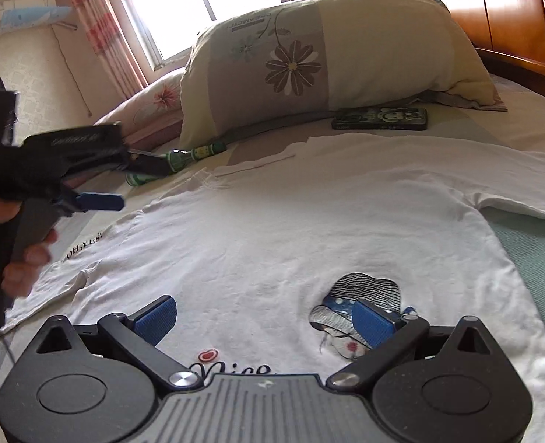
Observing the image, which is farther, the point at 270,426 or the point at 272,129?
the point at 272,129

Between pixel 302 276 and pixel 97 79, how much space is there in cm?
293.7

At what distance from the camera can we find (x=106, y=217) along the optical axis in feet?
1.616

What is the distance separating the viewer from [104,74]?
6.784 feet

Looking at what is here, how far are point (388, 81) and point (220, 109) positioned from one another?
325 mm

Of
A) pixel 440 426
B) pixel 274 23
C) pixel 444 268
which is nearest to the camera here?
pixel 440 426

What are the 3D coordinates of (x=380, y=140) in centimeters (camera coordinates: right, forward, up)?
(14.6, 34.0, 11.0)

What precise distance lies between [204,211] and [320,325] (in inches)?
9.13

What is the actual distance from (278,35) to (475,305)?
1.719 ft

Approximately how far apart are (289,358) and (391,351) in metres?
0.103

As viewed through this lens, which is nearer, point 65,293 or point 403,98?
point 65,293

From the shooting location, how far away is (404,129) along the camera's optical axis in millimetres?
369

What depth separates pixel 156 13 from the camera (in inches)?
75.90

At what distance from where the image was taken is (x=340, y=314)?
169 mm

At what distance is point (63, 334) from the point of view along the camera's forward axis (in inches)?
2.58

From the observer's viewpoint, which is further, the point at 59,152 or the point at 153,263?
the point at 153,263

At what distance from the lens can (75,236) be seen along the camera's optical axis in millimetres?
489

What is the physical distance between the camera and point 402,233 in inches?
7.96

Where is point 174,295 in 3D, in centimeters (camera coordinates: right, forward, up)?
(-8.9, 23.2, -6.7)

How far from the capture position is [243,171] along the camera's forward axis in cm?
40.2

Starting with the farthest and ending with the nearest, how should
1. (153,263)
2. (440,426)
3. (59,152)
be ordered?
(153,263) → (59,152) → (440,426)

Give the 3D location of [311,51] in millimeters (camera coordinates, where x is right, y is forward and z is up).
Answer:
(71, 424, 306)

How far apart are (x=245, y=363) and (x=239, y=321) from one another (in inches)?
1.41
